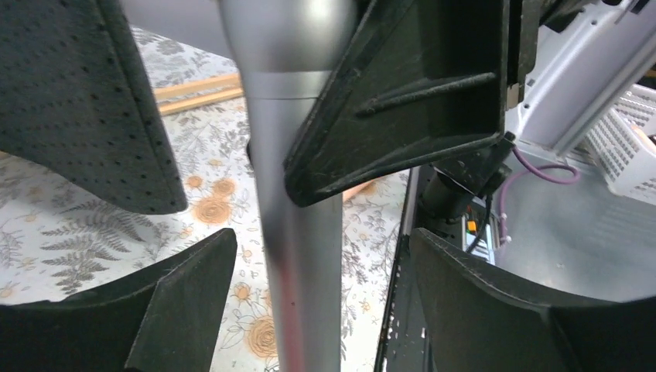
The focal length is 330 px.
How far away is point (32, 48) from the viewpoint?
10.53 inches

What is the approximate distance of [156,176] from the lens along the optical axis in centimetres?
30.1

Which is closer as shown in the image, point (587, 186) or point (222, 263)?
point (222, 263)

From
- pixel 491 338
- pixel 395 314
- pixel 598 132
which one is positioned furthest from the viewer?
pixel 598 132

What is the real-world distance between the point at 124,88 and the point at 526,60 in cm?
25.6

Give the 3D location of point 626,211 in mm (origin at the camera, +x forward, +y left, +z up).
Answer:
(597, -540, -41)

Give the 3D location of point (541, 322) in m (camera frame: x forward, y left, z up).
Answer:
(0.059, -0.038, -0.024)

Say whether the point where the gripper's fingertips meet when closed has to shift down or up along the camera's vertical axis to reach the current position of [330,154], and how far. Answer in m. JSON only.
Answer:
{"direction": "up", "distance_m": 0.030}

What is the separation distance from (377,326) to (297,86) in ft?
1.041

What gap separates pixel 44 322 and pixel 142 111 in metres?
0.251

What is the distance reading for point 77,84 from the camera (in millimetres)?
249

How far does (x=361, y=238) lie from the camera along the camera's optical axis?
0.435 metres

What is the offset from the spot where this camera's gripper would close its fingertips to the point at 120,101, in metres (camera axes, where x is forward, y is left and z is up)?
(0.100, 0.156, 0.085)

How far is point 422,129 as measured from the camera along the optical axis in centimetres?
12.0

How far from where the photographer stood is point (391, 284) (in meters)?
0.395

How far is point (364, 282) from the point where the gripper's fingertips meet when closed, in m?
0.260

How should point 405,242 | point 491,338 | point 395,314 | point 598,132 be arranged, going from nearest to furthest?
point 491,338, point 395,314, point 405,242, point 598,132

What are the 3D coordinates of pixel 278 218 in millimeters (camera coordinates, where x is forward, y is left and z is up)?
(119, 18, -10)

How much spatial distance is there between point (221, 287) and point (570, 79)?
27.63 inches

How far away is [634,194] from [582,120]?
0.170 metres

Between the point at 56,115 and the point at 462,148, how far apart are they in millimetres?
348

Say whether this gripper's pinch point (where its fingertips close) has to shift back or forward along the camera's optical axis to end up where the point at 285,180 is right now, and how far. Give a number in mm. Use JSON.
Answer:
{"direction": "back", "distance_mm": 44}

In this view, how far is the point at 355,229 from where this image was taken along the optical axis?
44.2 centimetres

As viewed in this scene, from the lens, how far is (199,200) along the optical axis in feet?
1.385

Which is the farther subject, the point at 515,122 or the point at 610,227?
the point at 610,227

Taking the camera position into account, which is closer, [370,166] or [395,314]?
[370,166]

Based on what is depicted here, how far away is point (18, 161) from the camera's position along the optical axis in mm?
405
